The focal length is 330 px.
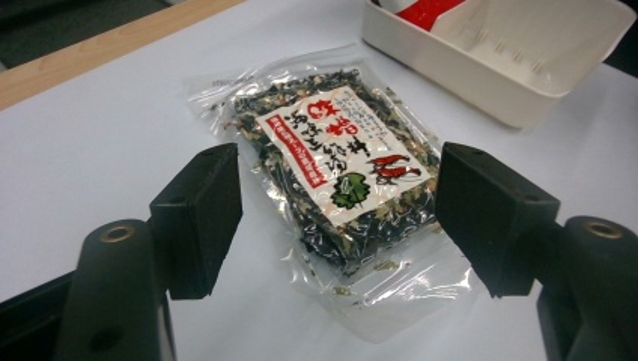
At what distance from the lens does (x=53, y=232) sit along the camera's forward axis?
0.699 ft

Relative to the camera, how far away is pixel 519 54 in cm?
39.2

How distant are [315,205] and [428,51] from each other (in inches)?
8.31

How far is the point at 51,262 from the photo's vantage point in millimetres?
203

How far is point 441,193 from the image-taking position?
4.12 inches

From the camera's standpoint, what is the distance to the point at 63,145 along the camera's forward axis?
252 millimetres

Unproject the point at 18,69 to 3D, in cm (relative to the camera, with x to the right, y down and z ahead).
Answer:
(-28.6, -10.6, 31.0)

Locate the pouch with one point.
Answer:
(425, 9)

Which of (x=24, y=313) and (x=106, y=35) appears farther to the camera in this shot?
(x=106, y=35)

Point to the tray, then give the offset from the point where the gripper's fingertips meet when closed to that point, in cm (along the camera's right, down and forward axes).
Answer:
(479, 86), offset (15.1, -8.7, 20.9)

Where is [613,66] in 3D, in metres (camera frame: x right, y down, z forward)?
(0.414, -0.160, 0.457)

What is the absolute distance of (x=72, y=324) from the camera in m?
0.050

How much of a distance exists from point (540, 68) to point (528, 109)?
13.0 centimetres

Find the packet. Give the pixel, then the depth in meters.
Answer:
(339, 166), 0.253 meters

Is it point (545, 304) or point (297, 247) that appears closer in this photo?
point (545, 304)

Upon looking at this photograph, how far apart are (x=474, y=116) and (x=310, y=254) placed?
0.776 ft

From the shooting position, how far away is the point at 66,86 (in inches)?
11.28

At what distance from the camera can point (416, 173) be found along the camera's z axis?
0.265 meters

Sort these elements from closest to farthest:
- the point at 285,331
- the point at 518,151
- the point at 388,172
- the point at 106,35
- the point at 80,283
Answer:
the point at 80,283, the point at 285,331, the point at 388,172, the point at 518,151, the point at 106,35

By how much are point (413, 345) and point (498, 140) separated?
0.220 meters
